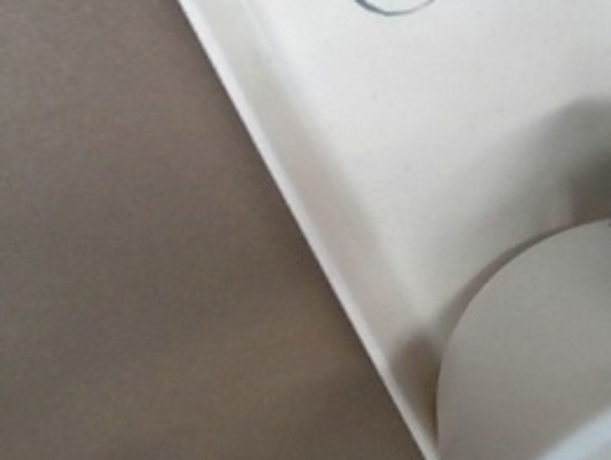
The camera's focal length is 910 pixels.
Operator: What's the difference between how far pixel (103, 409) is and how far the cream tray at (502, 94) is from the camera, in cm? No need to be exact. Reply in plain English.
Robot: It's 4 centimeters farther away.
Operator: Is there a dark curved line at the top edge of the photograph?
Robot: Yes, there is.
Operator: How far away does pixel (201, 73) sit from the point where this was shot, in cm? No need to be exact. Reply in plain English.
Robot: Close to 20 centimeters.
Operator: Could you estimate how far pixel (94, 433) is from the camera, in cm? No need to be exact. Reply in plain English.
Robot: It's roughly 23 centimeters from the lens.
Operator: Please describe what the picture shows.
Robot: The picture shows a close, slightly blurred view of a pale, tray-like object with a raised edge beside a plain brownish-grey surface, with a rounded pale object at the lower right and a dark curved mark at the top.
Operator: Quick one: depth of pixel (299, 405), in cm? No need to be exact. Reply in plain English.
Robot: Close to 22 centimeters.
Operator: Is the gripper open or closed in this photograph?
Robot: It cannot be determined, as no gripper jaws are clearly identifiable in the photograph.
